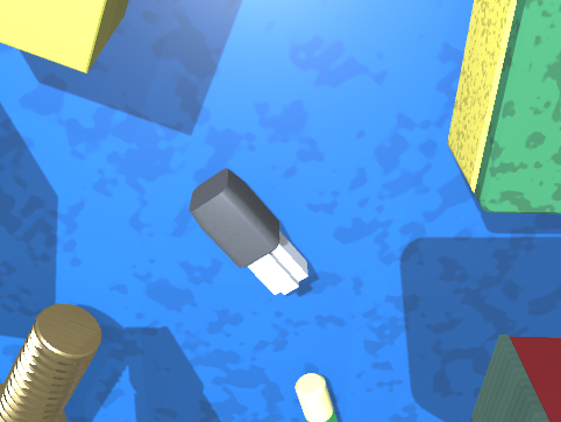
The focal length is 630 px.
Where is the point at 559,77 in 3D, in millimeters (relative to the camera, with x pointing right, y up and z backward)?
(54, 26, -125)

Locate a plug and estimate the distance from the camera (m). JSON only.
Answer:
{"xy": [247, 231], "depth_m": 0.165}

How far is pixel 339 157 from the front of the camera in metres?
0.169

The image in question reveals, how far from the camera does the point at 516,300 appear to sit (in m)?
0.198

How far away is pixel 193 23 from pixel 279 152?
40mm

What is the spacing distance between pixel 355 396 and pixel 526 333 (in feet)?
0.196

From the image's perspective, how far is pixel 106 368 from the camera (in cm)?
21.1

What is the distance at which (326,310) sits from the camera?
19.9 centimetres

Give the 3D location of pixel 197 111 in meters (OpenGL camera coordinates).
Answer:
(-0.021, 0.025, -0.161)

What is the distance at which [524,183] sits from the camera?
0.138 metres

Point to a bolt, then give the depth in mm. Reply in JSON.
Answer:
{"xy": [32, 402], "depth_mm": 183}

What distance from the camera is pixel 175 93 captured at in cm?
15.8

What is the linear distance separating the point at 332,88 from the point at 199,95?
3.3 cm

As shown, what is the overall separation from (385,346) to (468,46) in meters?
0.102

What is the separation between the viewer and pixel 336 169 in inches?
6.74

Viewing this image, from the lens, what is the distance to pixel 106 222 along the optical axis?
17.9cm
